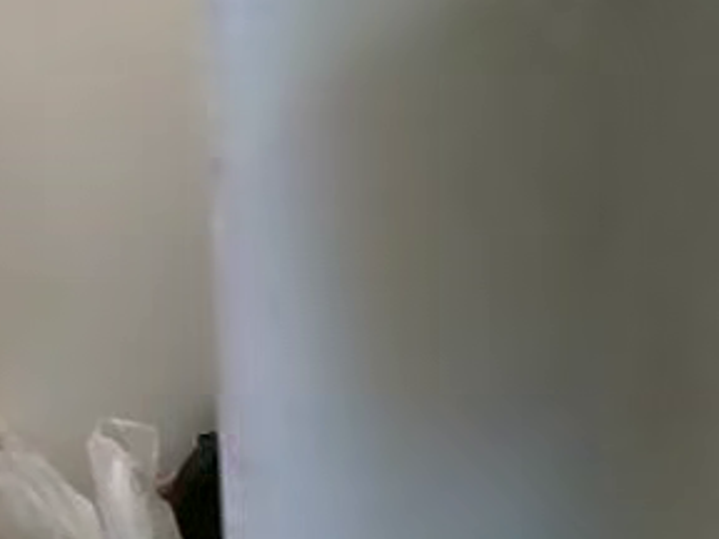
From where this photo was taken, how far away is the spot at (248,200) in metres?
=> 0.049
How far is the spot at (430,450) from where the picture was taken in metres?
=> 0.047
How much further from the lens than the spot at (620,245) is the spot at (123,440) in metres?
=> 0.943
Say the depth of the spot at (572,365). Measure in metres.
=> 0.046
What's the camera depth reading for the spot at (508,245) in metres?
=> 0.045
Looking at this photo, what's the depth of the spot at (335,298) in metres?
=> 0.046
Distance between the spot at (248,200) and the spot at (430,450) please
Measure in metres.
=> 0.015
